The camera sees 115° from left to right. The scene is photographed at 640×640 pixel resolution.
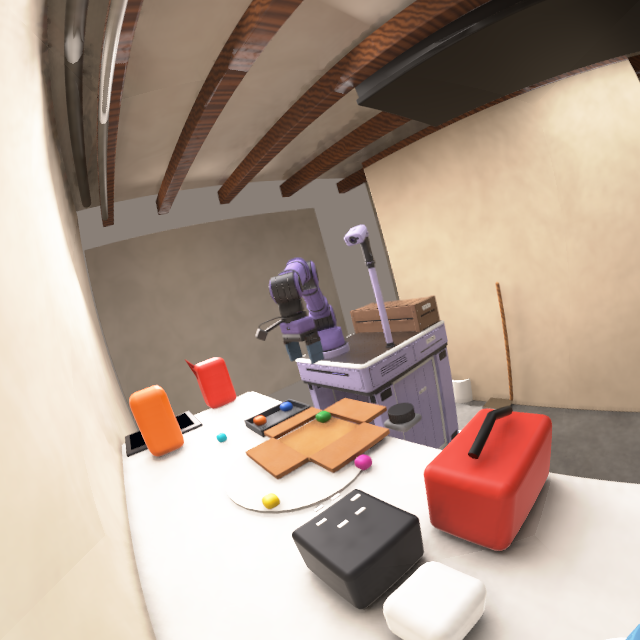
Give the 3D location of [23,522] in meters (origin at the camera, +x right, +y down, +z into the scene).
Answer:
(-0.270, 0.184, 0.155)

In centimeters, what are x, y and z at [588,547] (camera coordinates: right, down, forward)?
(35.0, 29.7, 23.0)

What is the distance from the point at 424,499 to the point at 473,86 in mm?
1816

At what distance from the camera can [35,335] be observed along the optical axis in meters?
0.42

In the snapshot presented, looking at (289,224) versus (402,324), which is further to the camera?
(289,224)

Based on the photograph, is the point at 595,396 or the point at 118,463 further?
the point at 595,396

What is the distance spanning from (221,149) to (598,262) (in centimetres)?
268.9

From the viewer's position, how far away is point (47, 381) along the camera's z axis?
1.359ft

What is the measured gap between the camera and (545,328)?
185.9cm

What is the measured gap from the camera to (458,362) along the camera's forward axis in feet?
8.39

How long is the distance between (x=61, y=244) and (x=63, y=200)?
45.3cm

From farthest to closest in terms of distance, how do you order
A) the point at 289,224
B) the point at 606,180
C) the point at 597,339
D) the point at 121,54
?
the point at 289,224 > the point at 597,339 > the point at 606,180 > the point at 121,54

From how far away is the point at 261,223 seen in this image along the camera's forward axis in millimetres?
4337

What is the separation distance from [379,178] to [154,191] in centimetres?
198.2

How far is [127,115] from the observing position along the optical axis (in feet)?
3.94

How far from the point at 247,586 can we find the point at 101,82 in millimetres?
1315

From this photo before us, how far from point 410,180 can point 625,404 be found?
2.42m

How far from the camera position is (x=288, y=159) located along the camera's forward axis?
102.75 inches

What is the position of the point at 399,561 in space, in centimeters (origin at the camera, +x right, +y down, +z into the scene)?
(10.1, 30.7, 31.5)

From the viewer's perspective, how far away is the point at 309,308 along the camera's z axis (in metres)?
1.47

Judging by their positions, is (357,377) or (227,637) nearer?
(227,637)

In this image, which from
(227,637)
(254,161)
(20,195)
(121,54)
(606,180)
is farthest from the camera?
(254,161)

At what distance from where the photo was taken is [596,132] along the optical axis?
1.16 metres
